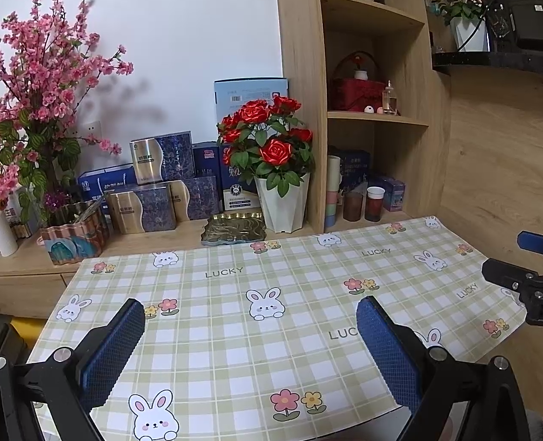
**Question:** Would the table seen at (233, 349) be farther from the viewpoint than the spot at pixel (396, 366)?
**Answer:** yes

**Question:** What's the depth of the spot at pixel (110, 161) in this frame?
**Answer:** 937 mm

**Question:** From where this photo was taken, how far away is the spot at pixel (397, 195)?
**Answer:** 964 mm

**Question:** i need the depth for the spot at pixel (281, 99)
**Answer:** 673 mm

